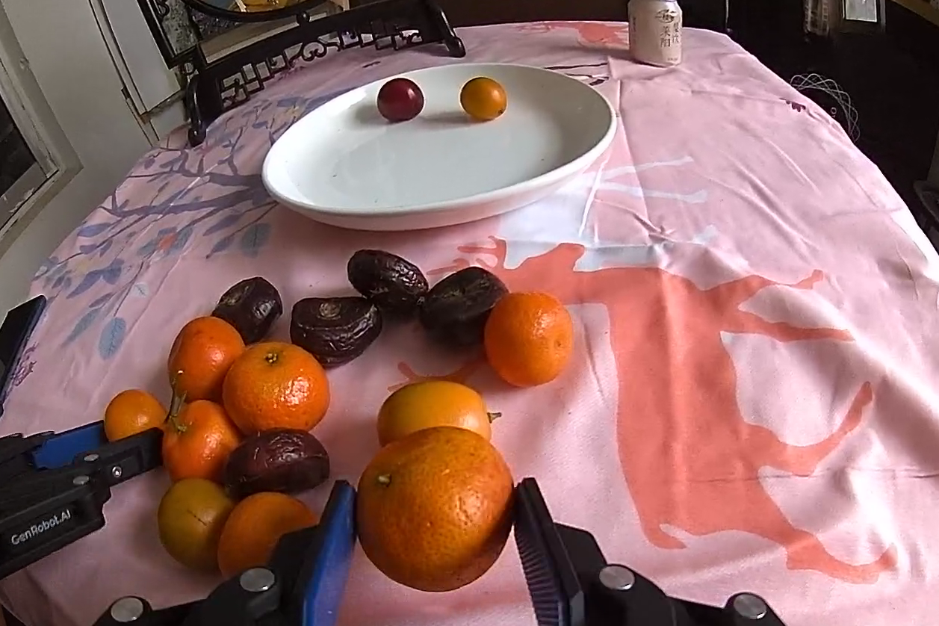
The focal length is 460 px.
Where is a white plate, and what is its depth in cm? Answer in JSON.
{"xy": [352, 169], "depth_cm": 31.8}
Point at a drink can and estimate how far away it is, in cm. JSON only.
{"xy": [654, 14], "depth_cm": 34.7}
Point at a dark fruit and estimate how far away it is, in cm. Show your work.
Pixel: (335, 328)
Opposite edges: (290, 333), (380, 330)
Apparent size = √((380 - 290)² + (333 - 330)²) = 90 px
Physical size ≈ 4.2 cm
Depth = focal length · physical size / apparent size = 460 · 4.2 / 90 = 21.5 cm
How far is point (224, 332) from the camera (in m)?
0.20
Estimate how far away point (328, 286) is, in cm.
24.9
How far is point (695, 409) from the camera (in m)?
0.16
